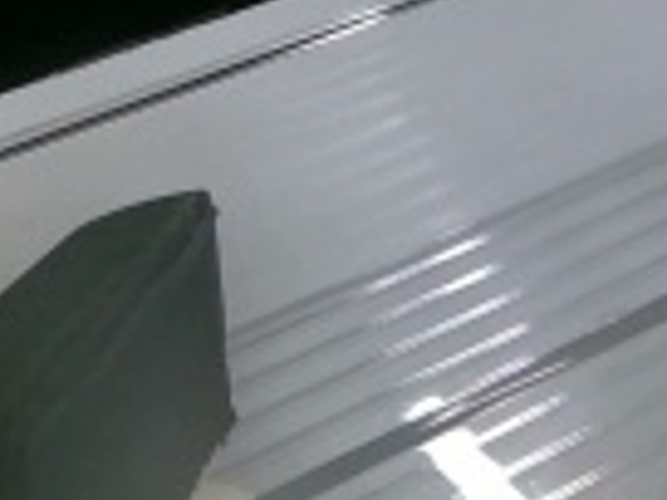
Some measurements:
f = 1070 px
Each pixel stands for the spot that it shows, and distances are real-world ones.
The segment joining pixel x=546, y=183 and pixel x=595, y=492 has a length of 10.5 centimetres.
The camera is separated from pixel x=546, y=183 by 27.6 centimetres.
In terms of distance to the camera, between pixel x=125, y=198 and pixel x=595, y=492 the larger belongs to pixel x=125, y=198.
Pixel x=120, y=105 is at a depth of 21.4 centimetres.
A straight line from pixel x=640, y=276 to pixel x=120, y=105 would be 12.4 centimetres long.
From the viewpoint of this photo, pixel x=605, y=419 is 16.9 centimetres away.
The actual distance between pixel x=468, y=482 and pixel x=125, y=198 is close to 10.0 centimetres.
